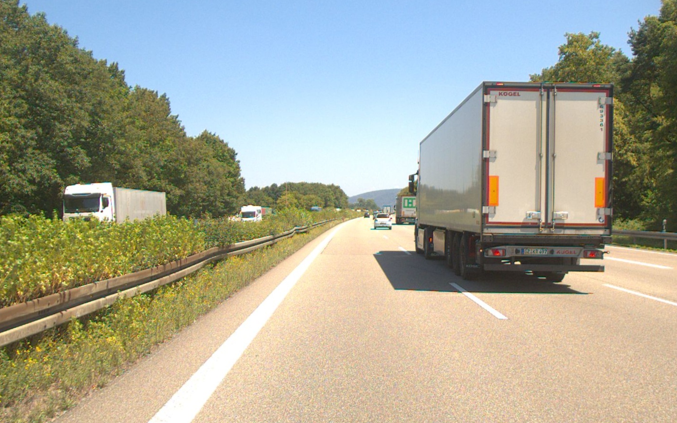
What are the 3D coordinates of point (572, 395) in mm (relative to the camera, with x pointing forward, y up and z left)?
(6435, -1484, -1976)

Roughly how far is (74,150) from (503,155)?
6566 cm

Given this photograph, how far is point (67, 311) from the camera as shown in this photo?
25.1 feet

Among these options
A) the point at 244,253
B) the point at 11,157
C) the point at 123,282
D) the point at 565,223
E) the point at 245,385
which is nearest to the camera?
the point at 245,385

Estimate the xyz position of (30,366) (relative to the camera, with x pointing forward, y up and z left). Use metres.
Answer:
(6.39, -1.21, 2.53)

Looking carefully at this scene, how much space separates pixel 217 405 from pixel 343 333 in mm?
3877

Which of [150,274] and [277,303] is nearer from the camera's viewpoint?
[150,274]

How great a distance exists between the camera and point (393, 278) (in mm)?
18257

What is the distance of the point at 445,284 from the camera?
16854mm

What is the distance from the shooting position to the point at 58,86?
225ft

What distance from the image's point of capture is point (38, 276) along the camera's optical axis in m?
6.72

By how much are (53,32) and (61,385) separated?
7142 cm

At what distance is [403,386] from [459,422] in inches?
46.8

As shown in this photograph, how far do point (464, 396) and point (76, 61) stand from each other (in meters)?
76.1

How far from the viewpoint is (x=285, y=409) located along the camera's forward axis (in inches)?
237

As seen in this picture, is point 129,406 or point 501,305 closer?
point 129,406

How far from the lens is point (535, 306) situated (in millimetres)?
13115

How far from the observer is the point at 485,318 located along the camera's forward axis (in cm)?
1127

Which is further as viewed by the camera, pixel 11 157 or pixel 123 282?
pixel 11 157

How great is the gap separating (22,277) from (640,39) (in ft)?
257

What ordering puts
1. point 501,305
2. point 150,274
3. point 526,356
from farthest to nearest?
point 501,305
point 150,274
point 526,356

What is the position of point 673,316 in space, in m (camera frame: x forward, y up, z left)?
(11.73, -1.54, -5.19)

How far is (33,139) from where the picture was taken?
63.3 metres
